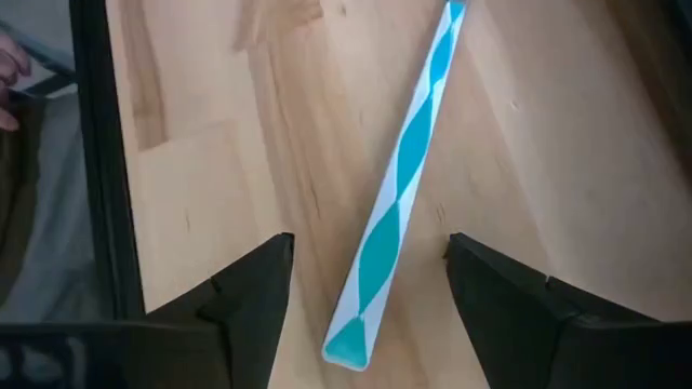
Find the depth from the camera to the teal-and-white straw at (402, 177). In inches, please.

4.3

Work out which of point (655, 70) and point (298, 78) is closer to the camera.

point (655, 70)

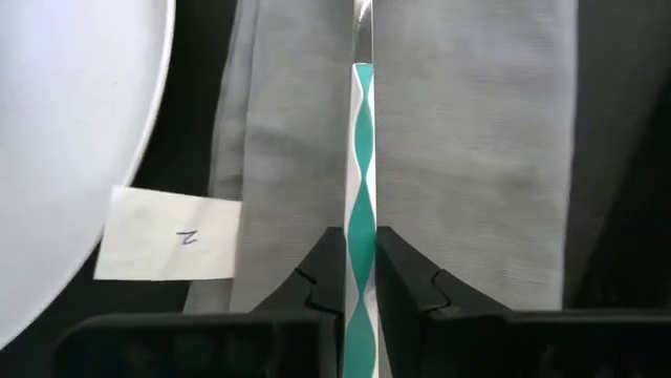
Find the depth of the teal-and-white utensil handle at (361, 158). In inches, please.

4.3

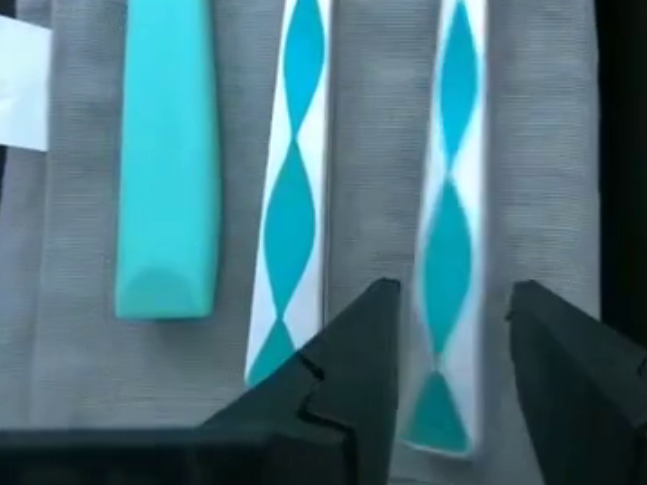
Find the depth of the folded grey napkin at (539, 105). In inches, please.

4.5

